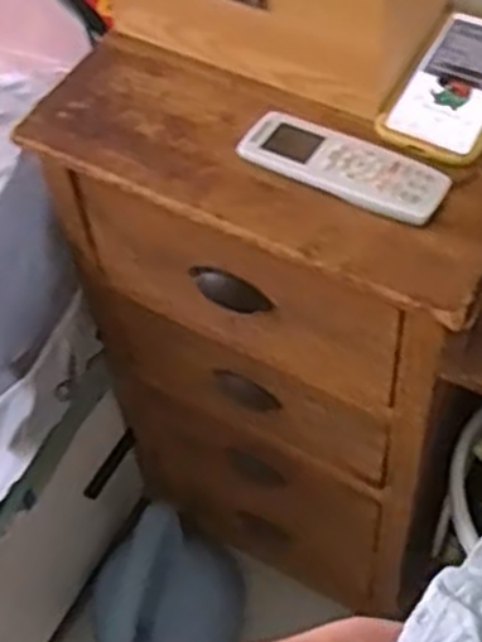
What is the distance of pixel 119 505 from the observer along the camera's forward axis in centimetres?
129.0

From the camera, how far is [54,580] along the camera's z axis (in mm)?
1240

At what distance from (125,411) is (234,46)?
60.0cm

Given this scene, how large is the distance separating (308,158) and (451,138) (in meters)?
0.118

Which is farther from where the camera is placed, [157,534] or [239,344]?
[157,534]

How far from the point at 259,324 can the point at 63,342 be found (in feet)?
0.697

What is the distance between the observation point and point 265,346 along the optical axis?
0.856 meters

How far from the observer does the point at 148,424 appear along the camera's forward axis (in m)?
1.220

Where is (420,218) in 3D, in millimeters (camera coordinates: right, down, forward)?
(129, -74, 662)

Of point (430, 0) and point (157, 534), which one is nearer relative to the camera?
point (430, 0)

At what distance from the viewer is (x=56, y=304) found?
94.5 centimetres

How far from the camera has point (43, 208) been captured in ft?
2.998

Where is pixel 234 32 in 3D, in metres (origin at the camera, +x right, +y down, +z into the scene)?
(-0.006, -0.241, 0.748)

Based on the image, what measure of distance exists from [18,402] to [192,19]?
409 mm

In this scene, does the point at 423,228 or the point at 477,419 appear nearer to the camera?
the point at 423,228

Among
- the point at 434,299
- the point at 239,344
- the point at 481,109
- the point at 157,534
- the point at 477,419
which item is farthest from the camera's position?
the point at 157,534

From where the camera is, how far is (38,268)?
934mm

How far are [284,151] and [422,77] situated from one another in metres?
0.135

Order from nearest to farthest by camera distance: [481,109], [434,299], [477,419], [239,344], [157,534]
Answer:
[434,299]
[481,109]
[239,344]
[477,419]
[157,534]

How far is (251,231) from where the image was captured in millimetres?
694

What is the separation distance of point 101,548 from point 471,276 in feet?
2.587

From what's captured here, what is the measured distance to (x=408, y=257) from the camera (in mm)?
664

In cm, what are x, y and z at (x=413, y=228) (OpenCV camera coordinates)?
(12.6, -6.8, 67.2)
